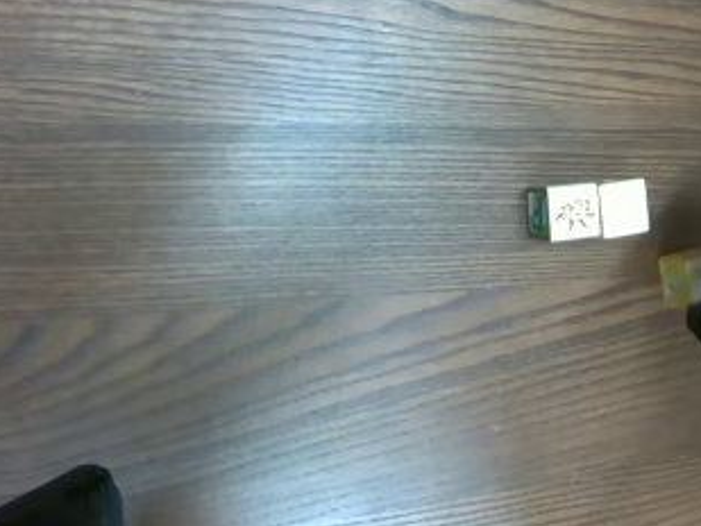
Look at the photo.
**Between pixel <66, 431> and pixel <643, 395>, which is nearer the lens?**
pixel <66, 431>

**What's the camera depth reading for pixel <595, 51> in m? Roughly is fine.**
approx. 0.41 meters

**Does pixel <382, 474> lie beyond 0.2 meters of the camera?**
yes

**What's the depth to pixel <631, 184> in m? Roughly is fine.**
approx. 0.39 meters

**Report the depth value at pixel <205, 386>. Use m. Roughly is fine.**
approx. 0.39 meters

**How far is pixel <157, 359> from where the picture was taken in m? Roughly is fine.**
approx. 0.38 meters

